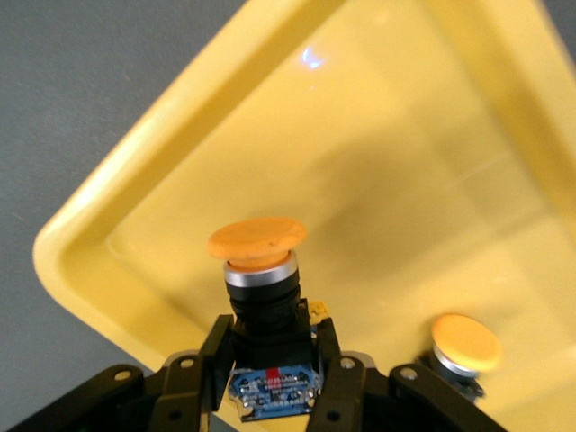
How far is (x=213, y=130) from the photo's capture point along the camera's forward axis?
17.8 centimetres

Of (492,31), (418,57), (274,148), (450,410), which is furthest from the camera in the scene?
(274,148)

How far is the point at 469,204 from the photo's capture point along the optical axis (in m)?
0.190

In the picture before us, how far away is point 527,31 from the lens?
134 mm

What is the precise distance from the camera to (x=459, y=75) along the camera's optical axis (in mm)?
162

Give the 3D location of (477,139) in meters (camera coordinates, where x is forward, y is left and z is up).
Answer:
(0.175, -0.094, 0.040)

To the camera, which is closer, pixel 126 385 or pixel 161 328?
pixel 126 385

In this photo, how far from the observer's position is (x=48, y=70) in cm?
17.4

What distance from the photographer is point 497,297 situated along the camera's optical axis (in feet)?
0.713

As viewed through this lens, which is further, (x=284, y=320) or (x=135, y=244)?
(x=135, y=244)

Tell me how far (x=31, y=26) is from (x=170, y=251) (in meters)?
0.132

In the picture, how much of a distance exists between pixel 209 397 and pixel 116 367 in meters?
0.032

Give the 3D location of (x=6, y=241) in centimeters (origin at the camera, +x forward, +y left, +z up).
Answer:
(22.2, 18.3, -1.6)

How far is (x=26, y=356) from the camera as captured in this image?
0.885 feet

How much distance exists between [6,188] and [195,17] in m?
0.153

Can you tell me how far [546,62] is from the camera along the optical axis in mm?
139

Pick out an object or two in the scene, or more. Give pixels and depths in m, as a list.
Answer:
- yellow tray (310, 58): 0.162 m

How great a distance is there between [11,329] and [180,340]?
14.1 cm
